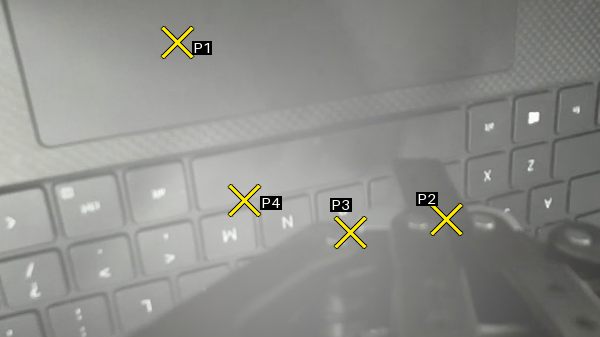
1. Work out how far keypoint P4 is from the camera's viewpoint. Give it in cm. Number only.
18.1
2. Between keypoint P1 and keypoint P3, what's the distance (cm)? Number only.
7.3
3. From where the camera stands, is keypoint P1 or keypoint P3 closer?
keypoint P3
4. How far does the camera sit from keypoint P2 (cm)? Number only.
13.3
